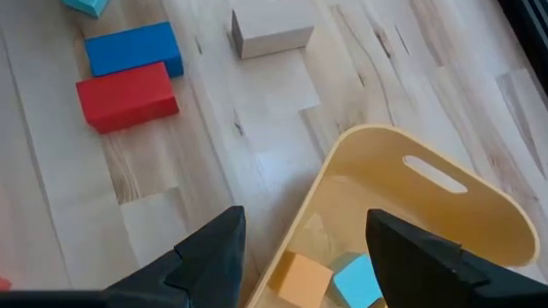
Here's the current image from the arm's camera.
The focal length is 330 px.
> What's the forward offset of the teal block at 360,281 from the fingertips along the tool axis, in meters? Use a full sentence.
To be level with the teal block at 360,281, the gripper must still advance 0.085 m.
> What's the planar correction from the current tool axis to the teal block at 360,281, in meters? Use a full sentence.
Aligning the claw with the teal block at 360,281 in the end effector's frame takes 0.045 m to the right and 0.096 m down.
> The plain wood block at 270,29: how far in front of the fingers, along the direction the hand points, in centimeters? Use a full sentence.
Moving straight along its axis, the tool tip reaches the level of the plain wood block at 270,29 after 18.1 cm.
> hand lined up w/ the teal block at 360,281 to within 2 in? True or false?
false
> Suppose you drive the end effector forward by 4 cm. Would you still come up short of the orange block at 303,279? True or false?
true
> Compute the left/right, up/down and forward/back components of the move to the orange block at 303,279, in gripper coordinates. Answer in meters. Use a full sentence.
In the end effector's own frame, reaching the orange block at 303,279 takes a move of 0.006 m to the right, 0.092 m down and 0.082 m forward.
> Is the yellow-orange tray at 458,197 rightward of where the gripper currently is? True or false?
true
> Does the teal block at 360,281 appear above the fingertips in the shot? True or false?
False.
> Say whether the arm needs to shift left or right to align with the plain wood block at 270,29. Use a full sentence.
Horizontally, the plain wood block at 270,29 is offset from the gripper to the left.
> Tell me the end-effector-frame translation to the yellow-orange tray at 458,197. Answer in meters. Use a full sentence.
In the end effector's own frame, reaching the yellow-orange tray at 458,197 takes a move of 0.111 m to the right, 0.044 m down and 0.106 m forward.
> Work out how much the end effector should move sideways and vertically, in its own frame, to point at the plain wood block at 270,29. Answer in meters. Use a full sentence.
The alignment correction needed for the plain wood block at 270,29 in gripper coordinates is 0.016 m to the left and 0.063 m up.
